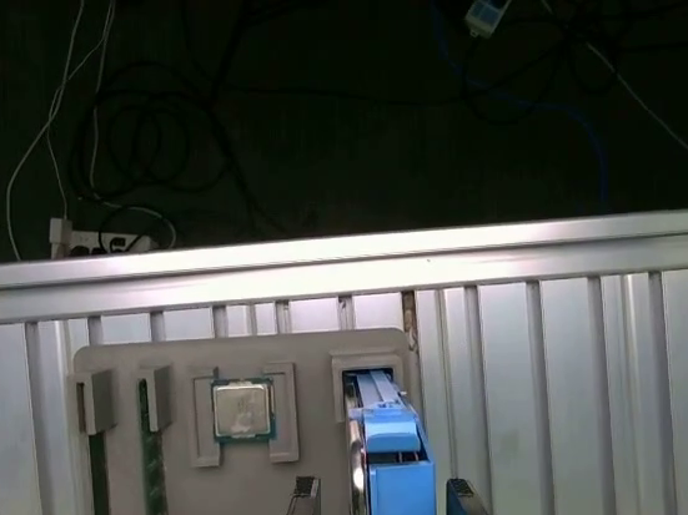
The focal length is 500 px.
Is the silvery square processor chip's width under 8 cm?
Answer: yes
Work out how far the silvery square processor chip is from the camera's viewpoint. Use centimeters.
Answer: 29.2
